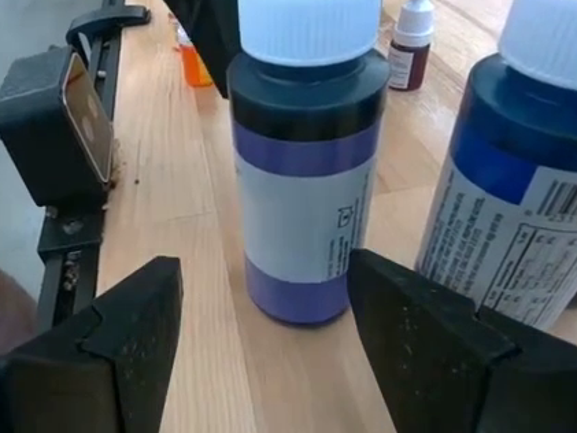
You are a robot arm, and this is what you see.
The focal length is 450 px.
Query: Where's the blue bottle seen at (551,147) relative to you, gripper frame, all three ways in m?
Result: right: 0.044, up: 0.037, back: 0.024
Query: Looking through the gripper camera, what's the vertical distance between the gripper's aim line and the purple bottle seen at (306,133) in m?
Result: up: 0.035
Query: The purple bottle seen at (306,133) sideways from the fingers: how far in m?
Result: right: 0.005
